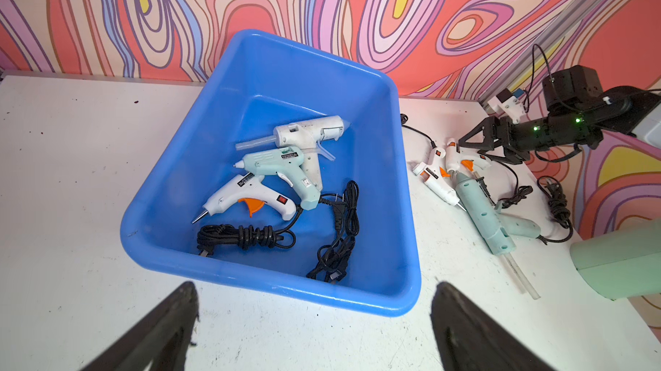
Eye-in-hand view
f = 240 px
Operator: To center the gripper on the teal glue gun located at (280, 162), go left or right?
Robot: Left, judging by the image.
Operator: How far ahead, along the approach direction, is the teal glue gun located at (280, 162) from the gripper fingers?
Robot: Around 284 mm to go.
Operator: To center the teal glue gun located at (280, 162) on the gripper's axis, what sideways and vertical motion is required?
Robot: Move the gripper 55 mm to the left and 95 mm down.
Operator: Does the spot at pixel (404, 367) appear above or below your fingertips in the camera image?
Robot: In the camera image, the spot at pixel (404, 367) is below the fingertips.
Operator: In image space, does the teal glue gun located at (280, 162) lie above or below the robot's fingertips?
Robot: The teal glue gun located at (280, 162) appears above the robot's fingertips in the camera image.
